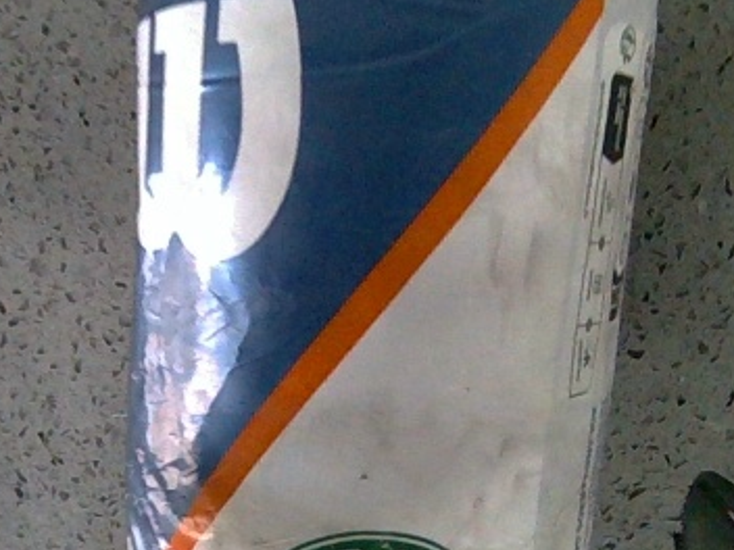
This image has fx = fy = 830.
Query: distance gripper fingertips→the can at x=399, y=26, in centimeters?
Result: 5.4
